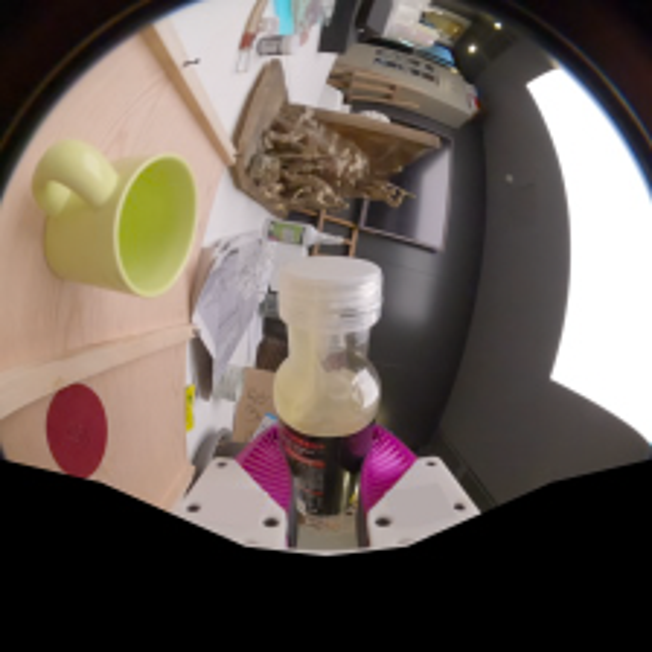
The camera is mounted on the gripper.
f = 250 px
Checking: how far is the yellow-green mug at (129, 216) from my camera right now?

Looks like 12.6 centimeters.

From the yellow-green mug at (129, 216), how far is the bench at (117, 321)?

Looks like 10.6 centimeters.

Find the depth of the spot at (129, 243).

It's roughly 13.4 centimeters from the lens.

